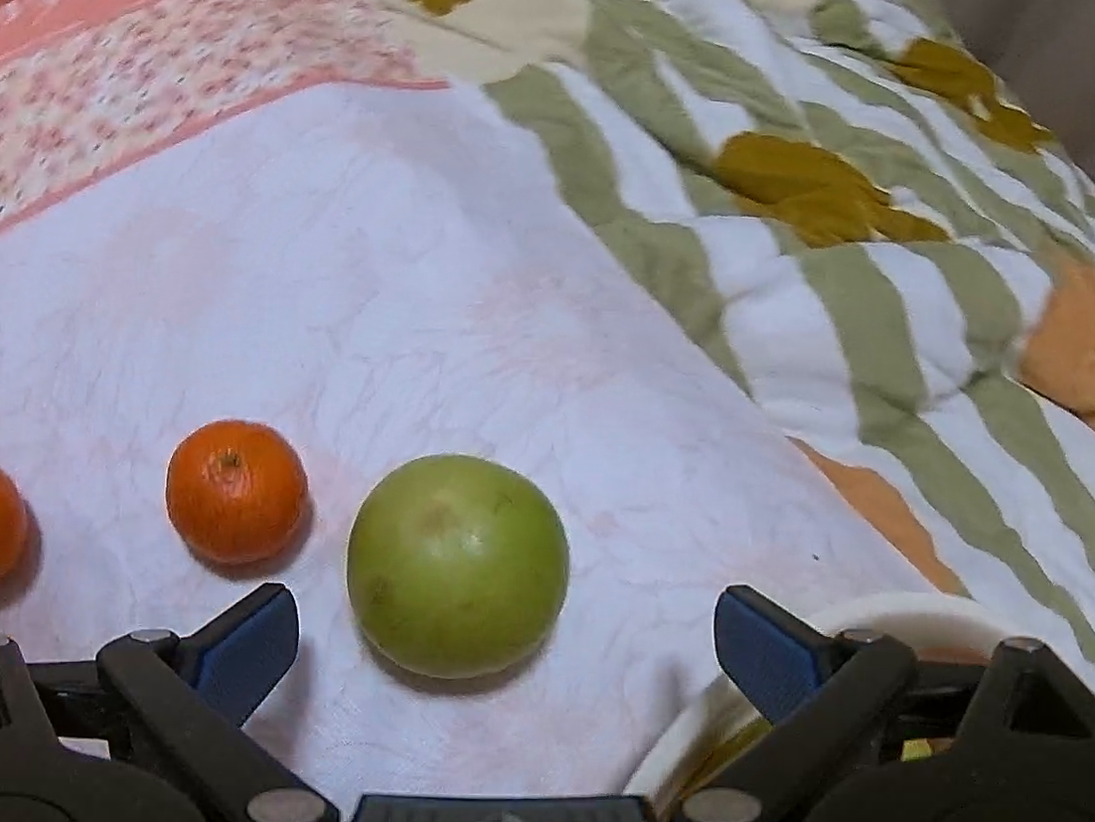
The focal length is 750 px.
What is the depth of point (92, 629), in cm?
16.8
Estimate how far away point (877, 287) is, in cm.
47.6
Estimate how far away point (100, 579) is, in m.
0.17
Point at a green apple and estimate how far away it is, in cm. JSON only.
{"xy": [456, 567], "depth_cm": 15.3}
